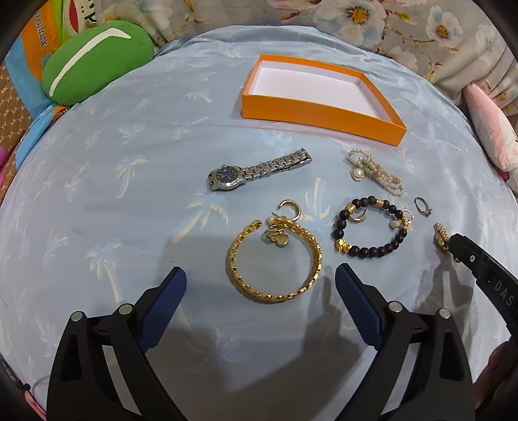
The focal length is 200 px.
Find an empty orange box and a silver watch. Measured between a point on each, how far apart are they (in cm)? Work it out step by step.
Empty orange box: at (320, 109), depth ≈ 19.0 cm
Silver watch: at (255, 170), depth ≈ 16.3 cm
Gap in the image plane ≈ 10.3 cm
Depth gap = 19.0 − 16.3 = 2.7 cm
Distance = √(gap in the image plane² + depth gap²) = √(10.3² + 2.7²) = 10.6 cm
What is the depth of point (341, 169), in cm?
17.3
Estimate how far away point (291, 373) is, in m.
0.087
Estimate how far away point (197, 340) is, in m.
0.097
